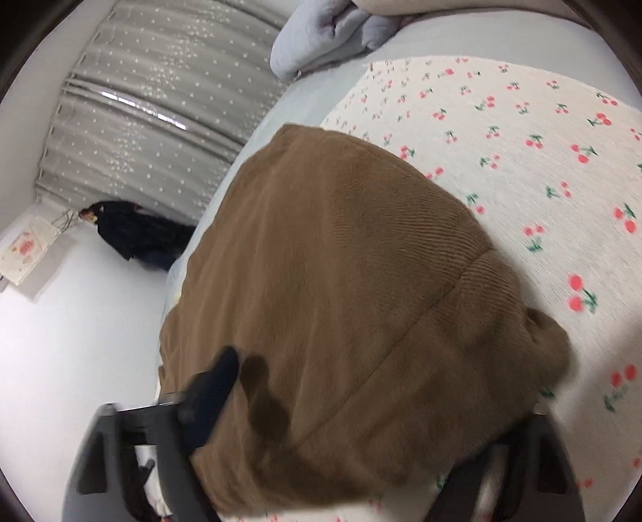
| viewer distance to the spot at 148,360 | 135.4 cm |
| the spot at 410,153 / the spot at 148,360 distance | 187.8 cm |
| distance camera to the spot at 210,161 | 171.0 cm |
